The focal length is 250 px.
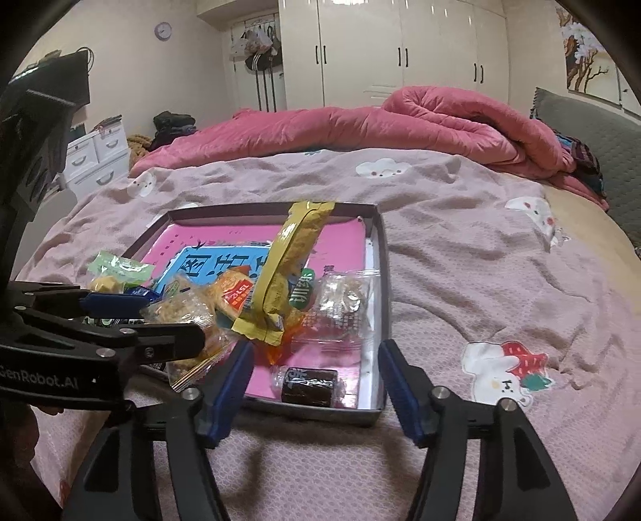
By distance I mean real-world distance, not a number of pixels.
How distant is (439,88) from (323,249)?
894mm

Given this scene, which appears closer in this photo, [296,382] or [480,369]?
[296,382]

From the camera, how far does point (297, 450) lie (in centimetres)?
12.2

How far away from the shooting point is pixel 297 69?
1.784m

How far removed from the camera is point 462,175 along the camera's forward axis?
14.85 inches

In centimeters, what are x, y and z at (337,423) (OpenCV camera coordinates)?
(1.2, 8.4, 12.7)

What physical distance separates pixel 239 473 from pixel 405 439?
3.97 inches

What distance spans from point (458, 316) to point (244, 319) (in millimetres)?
168

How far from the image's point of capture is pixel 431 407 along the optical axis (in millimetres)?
68

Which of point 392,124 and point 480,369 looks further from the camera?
point 392,124

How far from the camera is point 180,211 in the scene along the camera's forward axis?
31.1 cm

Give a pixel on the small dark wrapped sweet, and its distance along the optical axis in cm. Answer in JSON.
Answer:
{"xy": [307, 385], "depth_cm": 12.5}

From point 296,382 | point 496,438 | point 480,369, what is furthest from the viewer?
point 480,369

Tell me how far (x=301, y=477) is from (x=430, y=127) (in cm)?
77.6

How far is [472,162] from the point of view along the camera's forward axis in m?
0.403

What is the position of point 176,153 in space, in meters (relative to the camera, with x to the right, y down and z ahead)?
(-0.425, -0.383, 0.582)

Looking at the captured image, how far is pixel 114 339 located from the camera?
0.068 m

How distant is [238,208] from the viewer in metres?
0.300
